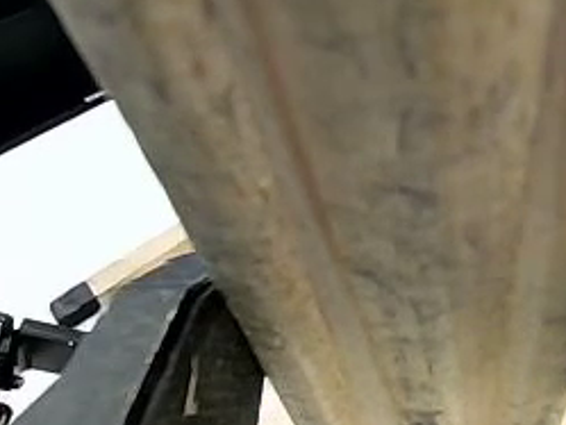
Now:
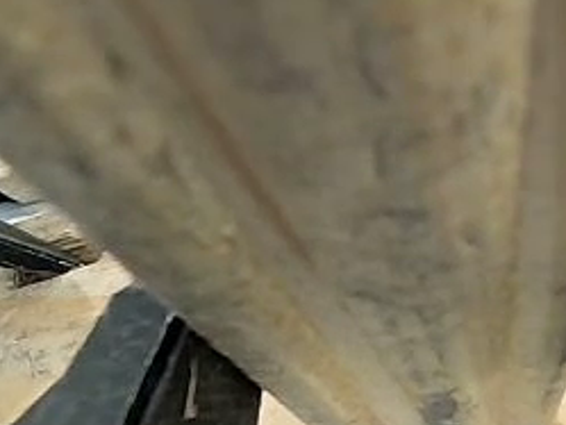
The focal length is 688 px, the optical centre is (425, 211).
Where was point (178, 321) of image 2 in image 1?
on the gripper
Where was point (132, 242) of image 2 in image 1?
on the gripper
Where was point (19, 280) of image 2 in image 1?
out of view
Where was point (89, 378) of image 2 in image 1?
on the gripper
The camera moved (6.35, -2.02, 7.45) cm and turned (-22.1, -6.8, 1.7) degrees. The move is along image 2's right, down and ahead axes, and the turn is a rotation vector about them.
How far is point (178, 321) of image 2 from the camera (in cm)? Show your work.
Same point in image 1: it moves with the camera, so can't triangulate
Estimated depth ≈ 6.8 cm
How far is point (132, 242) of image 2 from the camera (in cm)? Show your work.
Same point in image 1: it moves with the camera, so can't triangulate
Estimated depth ≈ 5.3 cm
